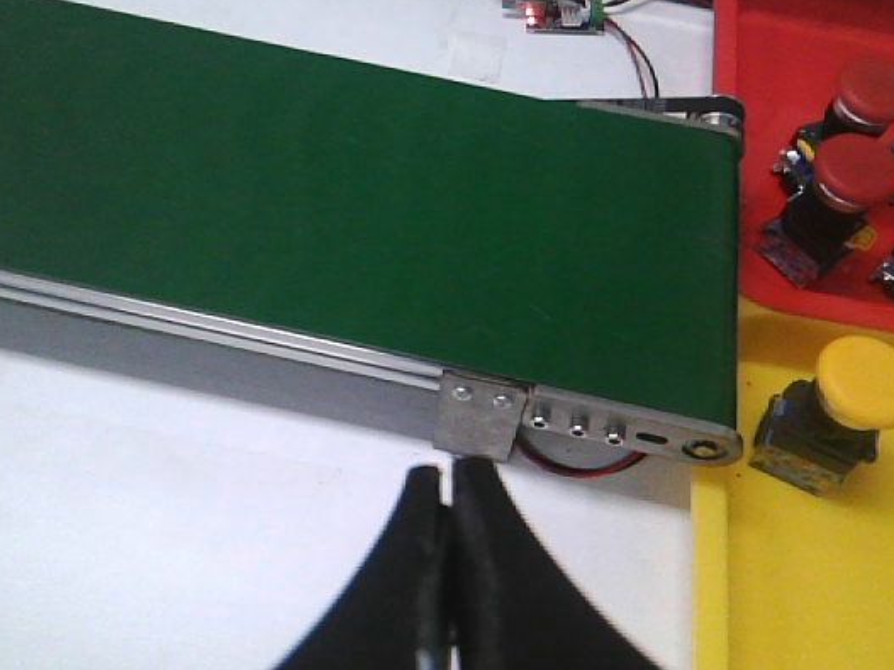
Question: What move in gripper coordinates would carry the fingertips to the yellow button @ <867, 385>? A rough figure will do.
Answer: right by 6 inches; down by 3 inches; forward by 7 inches

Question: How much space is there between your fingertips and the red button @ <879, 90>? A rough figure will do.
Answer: 14 inches

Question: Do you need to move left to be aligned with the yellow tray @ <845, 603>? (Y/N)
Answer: N

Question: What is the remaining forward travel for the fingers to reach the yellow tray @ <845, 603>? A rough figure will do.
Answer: 7 inches

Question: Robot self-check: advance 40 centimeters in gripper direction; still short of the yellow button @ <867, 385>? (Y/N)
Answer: N

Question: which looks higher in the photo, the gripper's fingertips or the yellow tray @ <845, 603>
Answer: the gripper's fingertips

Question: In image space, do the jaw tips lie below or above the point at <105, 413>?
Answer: below

